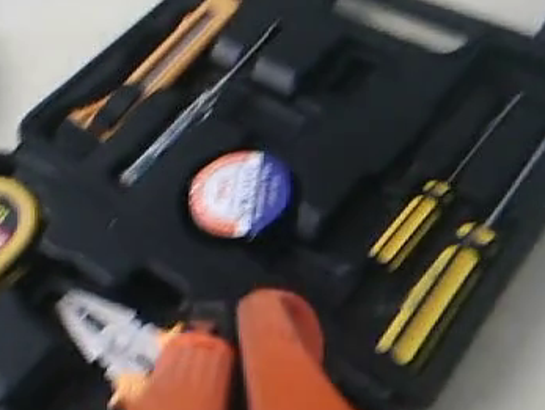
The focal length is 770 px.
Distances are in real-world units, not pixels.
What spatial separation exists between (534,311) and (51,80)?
1.048ft

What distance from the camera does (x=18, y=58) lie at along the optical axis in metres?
0.509

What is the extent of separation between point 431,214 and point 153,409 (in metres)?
0.309

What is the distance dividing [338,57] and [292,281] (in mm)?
156

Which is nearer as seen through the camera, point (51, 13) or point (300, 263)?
point (300, 263)

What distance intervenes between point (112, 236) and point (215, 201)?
0.053 m

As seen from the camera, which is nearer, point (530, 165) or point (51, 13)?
point (530, 165)

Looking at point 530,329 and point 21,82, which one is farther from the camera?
point 21,82

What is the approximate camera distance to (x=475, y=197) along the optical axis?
1.245 feet

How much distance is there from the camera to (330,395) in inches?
3.53

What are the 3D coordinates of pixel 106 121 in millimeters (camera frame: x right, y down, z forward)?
(-95, -48, 437)

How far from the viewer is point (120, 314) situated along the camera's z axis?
35.9 centimetres

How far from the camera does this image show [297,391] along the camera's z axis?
0.291ft

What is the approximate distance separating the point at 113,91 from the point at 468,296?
9.13 inches

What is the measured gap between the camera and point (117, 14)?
20.72 inches

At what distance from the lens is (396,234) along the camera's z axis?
0.372 m

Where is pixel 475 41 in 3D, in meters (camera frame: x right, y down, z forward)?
(0.114, -0.092, 0.435)

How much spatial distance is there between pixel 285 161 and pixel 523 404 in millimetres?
157

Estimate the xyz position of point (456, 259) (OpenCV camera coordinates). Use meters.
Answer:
(0.083, 0.025, 0.358)

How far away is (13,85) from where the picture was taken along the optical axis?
0.493 m

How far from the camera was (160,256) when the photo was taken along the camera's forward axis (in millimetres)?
364
